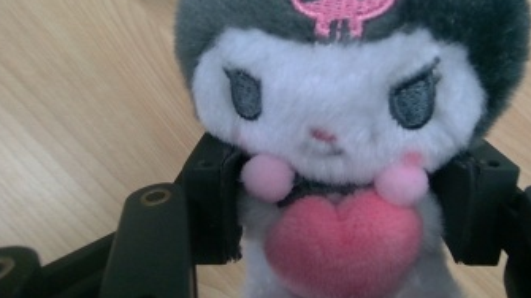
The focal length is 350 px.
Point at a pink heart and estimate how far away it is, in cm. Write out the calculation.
Location: (341, 246)
Opposite edges: (265, 247), (417, 247)
Size in the image = 417 − 265 = 152 px
Actual size ≈ 3.2 cm
Depth = focal length × actual size ÷ size in the image = 350 × 3.2 ÷ 152 = 7.4 cm
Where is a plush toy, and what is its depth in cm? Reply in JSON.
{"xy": [352, 22], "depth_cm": 6.3}
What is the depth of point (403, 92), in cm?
6.6
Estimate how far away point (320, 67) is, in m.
0.07
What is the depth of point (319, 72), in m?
0.07
